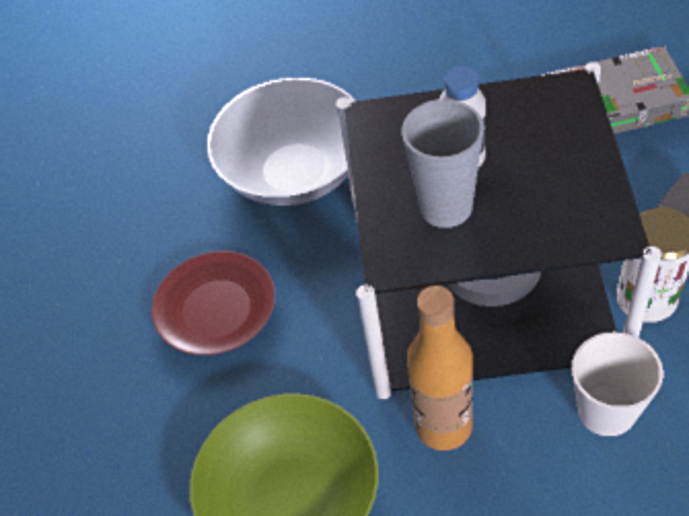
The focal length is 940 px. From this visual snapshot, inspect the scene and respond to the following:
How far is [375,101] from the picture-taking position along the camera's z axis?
99.2cm

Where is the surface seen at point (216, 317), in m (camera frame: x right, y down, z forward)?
(-0.146, 0.069, 1.081)

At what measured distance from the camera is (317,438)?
3.160 feet

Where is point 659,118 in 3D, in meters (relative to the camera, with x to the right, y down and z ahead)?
(0.389, -0.172, 1.175)

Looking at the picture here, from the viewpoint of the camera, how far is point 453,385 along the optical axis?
2.780 feet

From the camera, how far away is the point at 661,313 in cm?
99.7

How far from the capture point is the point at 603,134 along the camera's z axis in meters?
0.93

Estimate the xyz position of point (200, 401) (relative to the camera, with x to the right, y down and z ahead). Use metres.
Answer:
(-0.157, 0.157, 1.022)

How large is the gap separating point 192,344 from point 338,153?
1.039 ft

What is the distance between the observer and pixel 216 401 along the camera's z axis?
40.13 inches

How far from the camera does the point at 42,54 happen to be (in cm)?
139.6

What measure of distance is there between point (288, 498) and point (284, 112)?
521mm

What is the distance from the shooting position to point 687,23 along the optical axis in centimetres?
128.1

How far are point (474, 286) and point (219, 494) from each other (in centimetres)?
35.3

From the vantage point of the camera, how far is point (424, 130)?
2.797ft

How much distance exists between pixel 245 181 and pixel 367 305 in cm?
38.6
